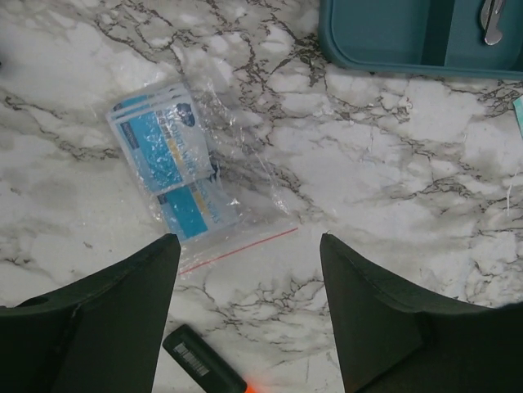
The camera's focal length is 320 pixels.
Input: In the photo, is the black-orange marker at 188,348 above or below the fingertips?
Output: below
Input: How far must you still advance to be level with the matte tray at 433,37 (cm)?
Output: 13.0 cm
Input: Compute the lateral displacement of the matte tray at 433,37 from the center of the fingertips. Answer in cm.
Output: right by 11.6 cm
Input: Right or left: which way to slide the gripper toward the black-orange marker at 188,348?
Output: left
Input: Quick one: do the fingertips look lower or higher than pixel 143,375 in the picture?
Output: higher
